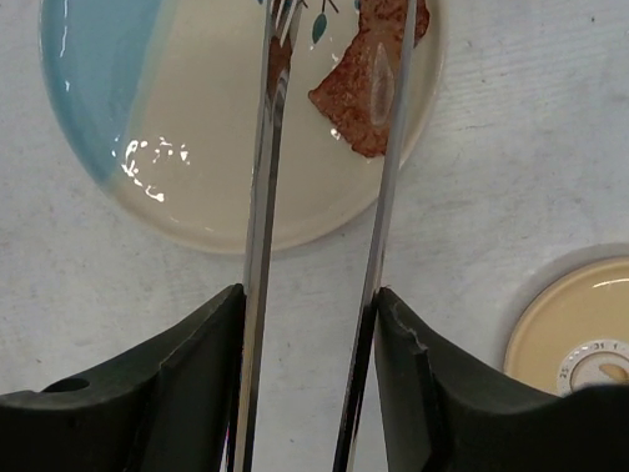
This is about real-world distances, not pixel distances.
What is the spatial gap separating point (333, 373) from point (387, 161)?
0.120 m

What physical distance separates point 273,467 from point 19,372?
0.583 ft

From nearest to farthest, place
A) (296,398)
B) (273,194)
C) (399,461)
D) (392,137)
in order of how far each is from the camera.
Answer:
(399,461) < (392,137) < (273,194) < (296,398)

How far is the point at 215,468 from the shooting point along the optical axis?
111 mm

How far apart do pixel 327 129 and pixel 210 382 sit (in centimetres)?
16.4

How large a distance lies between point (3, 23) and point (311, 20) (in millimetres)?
182

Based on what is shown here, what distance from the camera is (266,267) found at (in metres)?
0.268

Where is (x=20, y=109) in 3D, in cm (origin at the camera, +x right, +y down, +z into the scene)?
(-17.1, -7.4, 28.8)

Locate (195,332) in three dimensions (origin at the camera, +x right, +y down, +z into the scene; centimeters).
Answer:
(-2.5, 2.0, 10.4)

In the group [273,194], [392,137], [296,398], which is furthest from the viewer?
[296,398]

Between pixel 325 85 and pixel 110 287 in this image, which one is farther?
pixel 110 287

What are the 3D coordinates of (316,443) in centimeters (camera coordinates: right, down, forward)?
(0.1, 11.9, 27.8)

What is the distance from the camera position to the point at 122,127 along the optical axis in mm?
267

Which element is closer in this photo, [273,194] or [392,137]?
[392,137]

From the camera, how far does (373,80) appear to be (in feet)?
0.733

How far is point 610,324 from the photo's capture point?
222 millimetres

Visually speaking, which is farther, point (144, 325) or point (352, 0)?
point (144, 325)

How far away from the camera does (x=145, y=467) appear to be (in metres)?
0.069

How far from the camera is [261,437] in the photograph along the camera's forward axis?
0.286 meters

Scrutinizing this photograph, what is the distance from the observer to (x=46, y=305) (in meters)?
0.306

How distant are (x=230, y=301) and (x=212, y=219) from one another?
140mm

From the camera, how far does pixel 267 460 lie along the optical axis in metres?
0.287

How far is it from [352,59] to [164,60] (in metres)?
0.100
